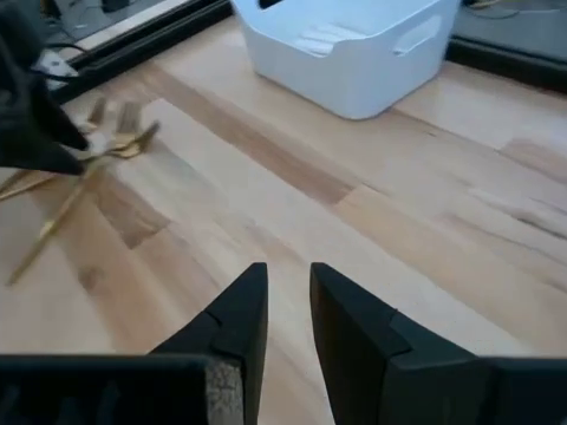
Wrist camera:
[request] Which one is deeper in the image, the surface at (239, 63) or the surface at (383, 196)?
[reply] the surface at (239, 63)
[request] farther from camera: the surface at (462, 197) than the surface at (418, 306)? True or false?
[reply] true
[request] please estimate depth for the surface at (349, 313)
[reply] around 0.075 m
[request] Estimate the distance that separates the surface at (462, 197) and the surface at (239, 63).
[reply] around 0.315 m
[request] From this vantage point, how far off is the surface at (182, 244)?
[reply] around 0.291 m
